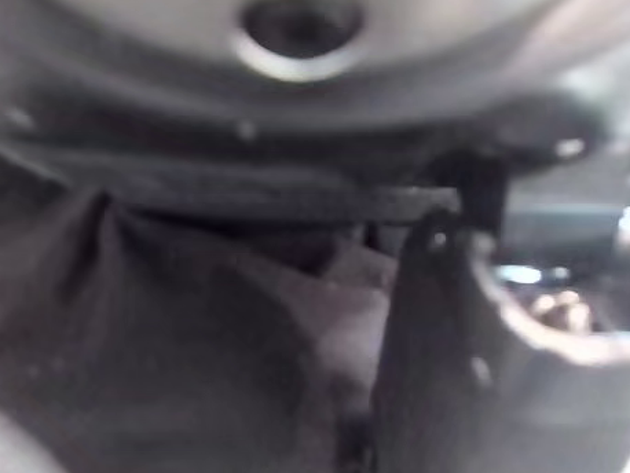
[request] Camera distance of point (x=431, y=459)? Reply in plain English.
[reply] Maybe 2.3 inches.
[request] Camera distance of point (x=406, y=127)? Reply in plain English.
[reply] Maybe 2.1 inches.
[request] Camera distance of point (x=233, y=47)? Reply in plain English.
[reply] Maybe 1.8 inches.
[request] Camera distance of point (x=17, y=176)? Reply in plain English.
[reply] Maybe 3.9 inches.
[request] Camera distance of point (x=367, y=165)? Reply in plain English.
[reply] Maybe 2.3 inches.
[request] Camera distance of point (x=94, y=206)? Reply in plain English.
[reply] Maybe 3.7 inches.
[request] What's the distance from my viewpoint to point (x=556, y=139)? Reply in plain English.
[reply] 2.1 inches from the camera.
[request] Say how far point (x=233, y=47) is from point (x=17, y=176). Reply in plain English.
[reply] About 3.3 inches, straight-line.
